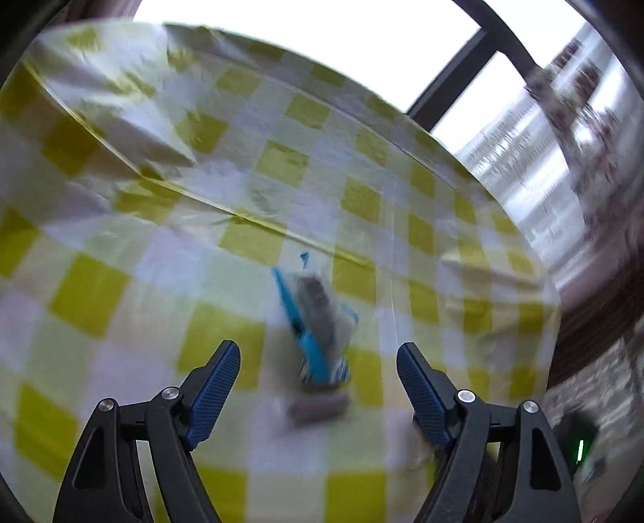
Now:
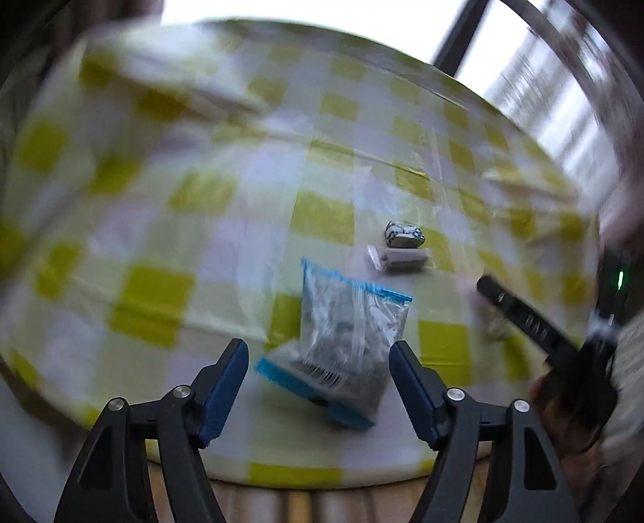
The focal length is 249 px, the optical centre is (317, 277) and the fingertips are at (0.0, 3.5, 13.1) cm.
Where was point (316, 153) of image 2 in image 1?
[236, 233]
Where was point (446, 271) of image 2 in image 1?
[374, 407]
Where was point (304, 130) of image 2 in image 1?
[230, 195]
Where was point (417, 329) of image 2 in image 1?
[325, 490]
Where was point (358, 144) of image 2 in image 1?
[294, 219]
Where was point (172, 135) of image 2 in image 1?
[74, 190]
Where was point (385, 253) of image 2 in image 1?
[296, 404]
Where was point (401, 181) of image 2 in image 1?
[339, 277]
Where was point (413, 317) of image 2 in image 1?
[322, 477]
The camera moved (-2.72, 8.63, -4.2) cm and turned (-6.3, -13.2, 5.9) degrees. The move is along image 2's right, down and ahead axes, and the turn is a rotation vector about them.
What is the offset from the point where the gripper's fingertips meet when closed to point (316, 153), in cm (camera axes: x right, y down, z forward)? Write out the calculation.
In image 1: (236, 233)
Lens distortion: too large to triangulate
Estimated depth ≈ 26.1 cm
Right of the camera ≈ -0.1 cm
Down from the camera ≈ -14.4 cm
From the fingertips = (right, down, depth) − fingertips = (-0.1, -14.4, 26.1) − (0.0, 3.5, 13.1) = (-0.1, -17.9, 13.0) cm
Between the fingers? no
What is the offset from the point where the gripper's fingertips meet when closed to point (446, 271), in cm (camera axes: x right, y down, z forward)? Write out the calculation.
In image 1: (374, 407)
Lens distortion: too large to triangulate
Estimated depth ≈ 22.3 cm
Right of the camera ≈ 12.8 cm
Down from the camera ≈ -0.6 cm
From the fingertips = (right, down, depth) − fingertips = (12.8, -0.6, 22.3) − (0.0, 3.5, 13.1) = (12.8, -4.1, 9.2) cm
Between the fingers? no
